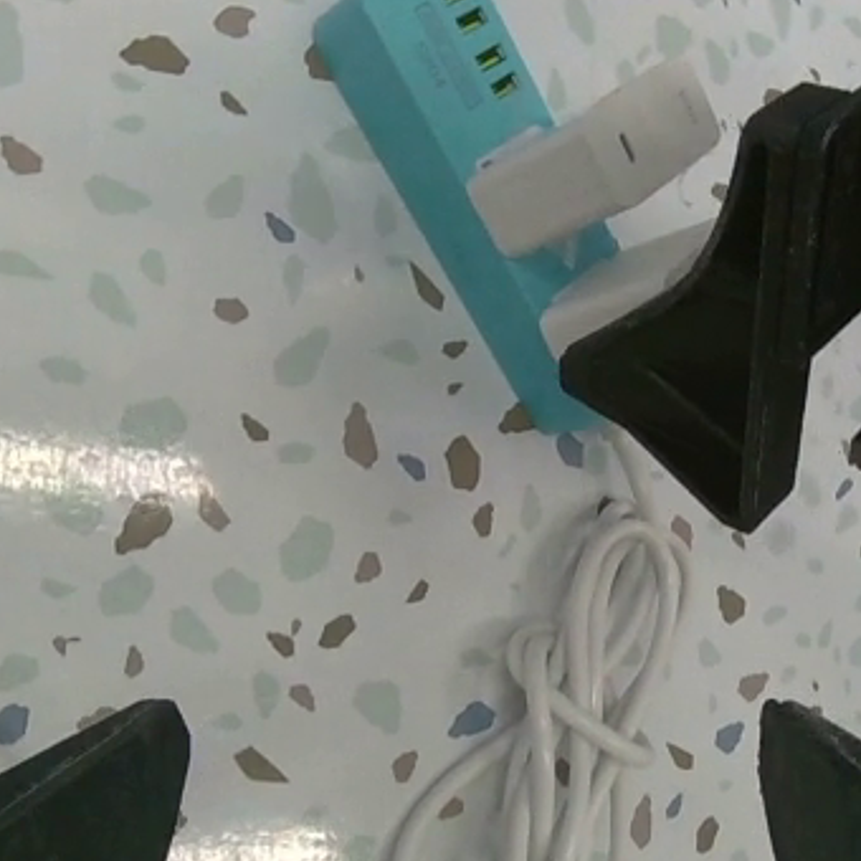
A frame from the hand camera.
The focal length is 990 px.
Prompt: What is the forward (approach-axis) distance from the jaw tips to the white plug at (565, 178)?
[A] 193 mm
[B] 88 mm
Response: A

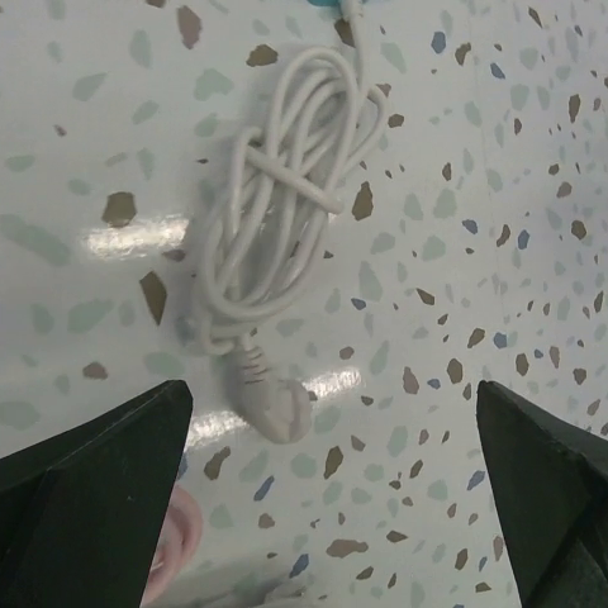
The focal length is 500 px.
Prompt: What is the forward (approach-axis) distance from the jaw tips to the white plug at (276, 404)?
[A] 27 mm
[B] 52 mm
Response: B

